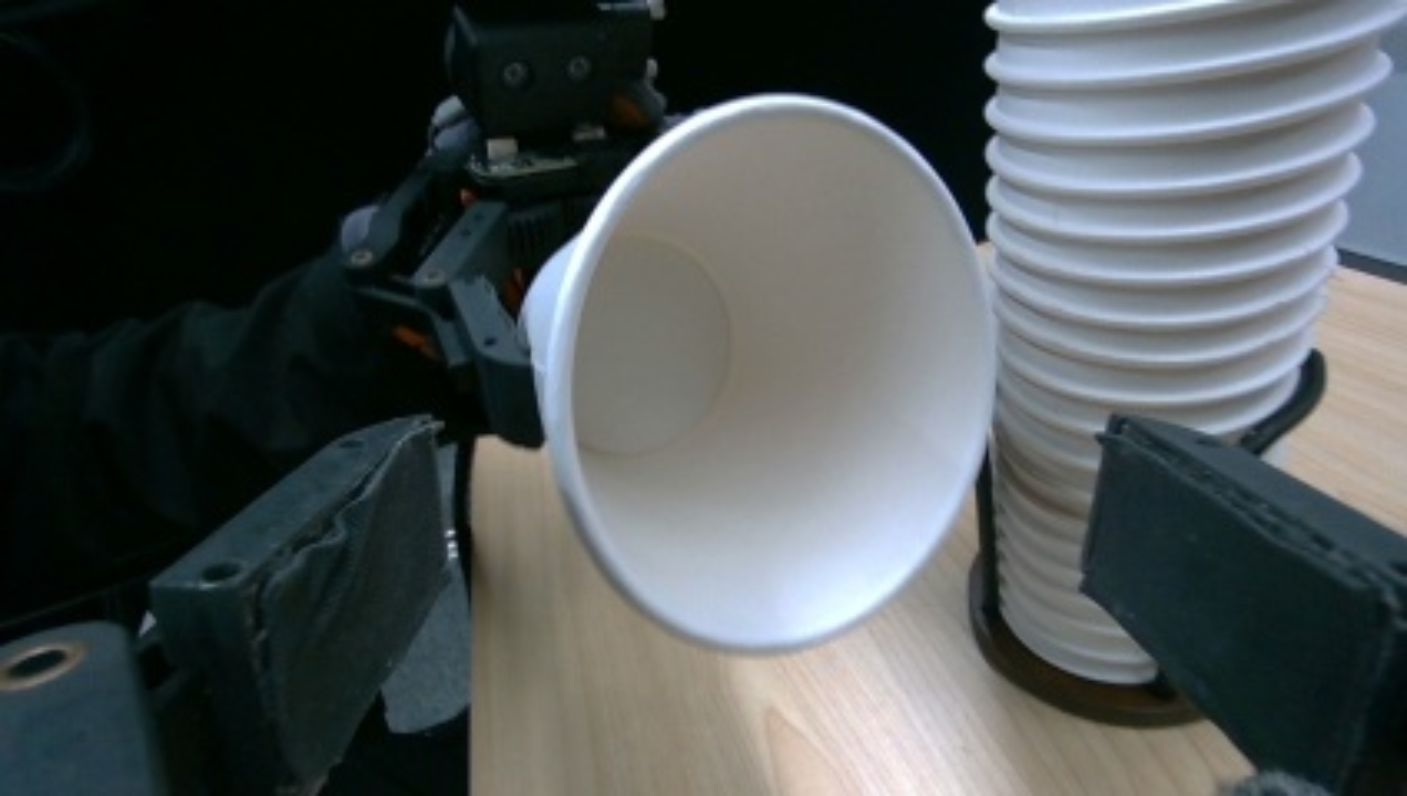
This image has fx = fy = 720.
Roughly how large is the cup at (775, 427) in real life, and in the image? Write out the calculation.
True size: about 9.1 cm
Endpoints: (731, 103), (805, 646)
Size in pixels = sqrt((805 - 731)^2 + (646 - 103)^2) = 548 px
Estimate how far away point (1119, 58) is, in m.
0.161
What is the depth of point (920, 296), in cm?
14.3
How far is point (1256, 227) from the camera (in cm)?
17.0
